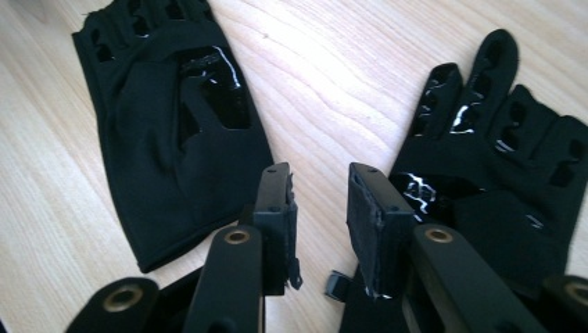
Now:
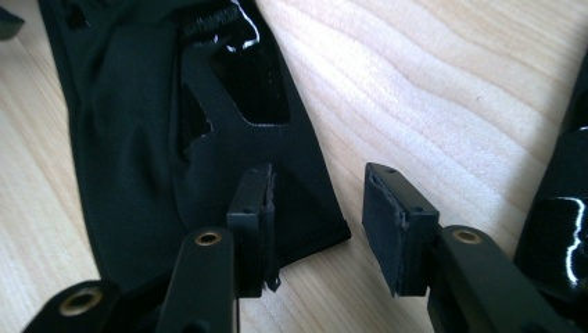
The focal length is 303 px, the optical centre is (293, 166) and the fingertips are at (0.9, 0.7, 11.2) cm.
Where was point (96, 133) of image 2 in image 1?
[118, 133]
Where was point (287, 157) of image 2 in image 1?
[250, 150]
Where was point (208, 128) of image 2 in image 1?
[198, 130]
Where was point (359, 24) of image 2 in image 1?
[298, 67]
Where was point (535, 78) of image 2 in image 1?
[400, 107]
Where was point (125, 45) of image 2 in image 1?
[142, 74]
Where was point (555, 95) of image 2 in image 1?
[409, 117]
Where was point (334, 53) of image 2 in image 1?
[281, 85]
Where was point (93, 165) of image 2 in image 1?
[115, 153]
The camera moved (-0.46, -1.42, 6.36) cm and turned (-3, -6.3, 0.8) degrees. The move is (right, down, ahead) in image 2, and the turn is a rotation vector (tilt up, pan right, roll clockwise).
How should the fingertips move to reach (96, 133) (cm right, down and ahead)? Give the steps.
Same point in image 1: (118, 133)
Lens distortion: small
Corrected for the turn = (118, 133) rotated by (3, 6.3, -0.8) degrees = (158, 121)
Parallax in x = 158 − 96 = 62 px
Pixels from centre = 158 − 293 = -135 px
Depth = (focal length × move right − pixels from centre × move ahead) / parallax = (303 × (-0.46) − (-135) × 6.36) / 62 = (-139.38 − (-858.6)) / 62 = 719.22 / 62 = 11.6 cm
Right of the camera = (x − centre x) × depth / focal length = (96 − 293) × 11.6 / 303 = -7.5 cm
Down from the camera = (y − centre y) × depth / focal length = (133 − 166) × 11.6 / 303 = -1.3 cm
From the fingertips = (right, down, depth) − fingertips = (-7.5, -1.3, 11.6) − (0.9, 0.7, 11.2) = (-8.4, -2.0, 0.4) cm
If I closed now, would that point be between the fingertips? no
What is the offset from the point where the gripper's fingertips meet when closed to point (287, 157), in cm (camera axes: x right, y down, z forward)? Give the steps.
Same point in image 1: (250, 150)
Lens distortion: small
Corrected for the turn = (250, 150) rotated by (3, 6.3, -0.8) degrees = (283, 135)
Parallax in y = 135 − 157 = -22 px
Pixels from centre = 135 − 166 = -31 px
Depth = (focal length × move down − pixels from centre × move ahead) / parallax = (303 × (-1.42) − (-31) × 6.36) / (-22) = (-430.26 − (-197.16)) / (-22) = -233.1 / (-22) = 10.6 cm
Right of the camera = (x − centre x) × depth / focal length = (287 − 293) × 10.6 / 303 = -0.2 cm
Down from the camera = (y − centre y) × depth / focal length = (157 − 166) × 10.6 / 303 = -0.3 cm
From the fingertips = (right, down, depth) − fingertips = (-0.2, -0.3, 10.6) − (0.9, 0.7, 11.2) = (-1.1, -1.0, -0.6) cm
If I closed now, would that point be between the fingertips? maybe
